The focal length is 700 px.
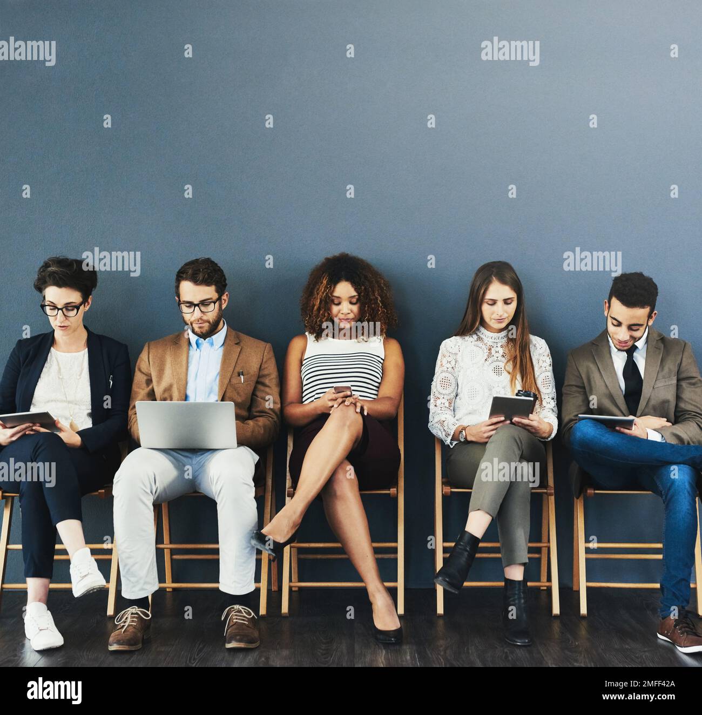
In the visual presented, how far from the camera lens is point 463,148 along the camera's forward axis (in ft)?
11.2

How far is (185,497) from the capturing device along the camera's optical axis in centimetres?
330

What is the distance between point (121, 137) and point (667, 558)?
119 inches

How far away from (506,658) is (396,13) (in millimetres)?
2900

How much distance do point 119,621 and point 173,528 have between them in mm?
888

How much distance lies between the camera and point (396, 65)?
3.42 meters

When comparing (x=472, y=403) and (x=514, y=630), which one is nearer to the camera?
(x=514, y=630)

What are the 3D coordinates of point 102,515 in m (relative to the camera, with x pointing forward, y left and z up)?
(3.34, 1.18, -0.75)

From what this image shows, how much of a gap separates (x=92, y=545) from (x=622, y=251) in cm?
289

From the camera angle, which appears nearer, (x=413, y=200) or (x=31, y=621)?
(x=31, y=621)

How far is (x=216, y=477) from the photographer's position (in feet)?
8.64

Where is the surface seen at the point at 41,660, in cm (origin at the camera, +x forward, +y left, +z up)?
(233, 103, -100)

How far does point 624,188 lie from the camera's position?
3.40 metres

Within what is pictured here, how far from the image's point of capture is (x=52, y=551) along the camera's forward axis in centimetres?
255

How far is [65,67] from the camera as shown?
345 cm

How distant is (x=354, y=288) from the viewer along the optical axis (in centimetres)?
314

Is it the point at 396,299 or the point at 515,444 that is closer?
the point at 515,444

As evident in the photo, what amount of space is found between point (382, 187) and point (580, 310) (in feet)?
3.69

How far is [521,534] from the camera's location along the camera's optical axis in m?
2.60

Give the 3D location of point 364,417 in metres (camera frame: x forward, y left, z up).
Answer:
(2.80, -0.05, -0.24)

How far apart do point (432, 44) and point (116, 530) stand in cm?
263
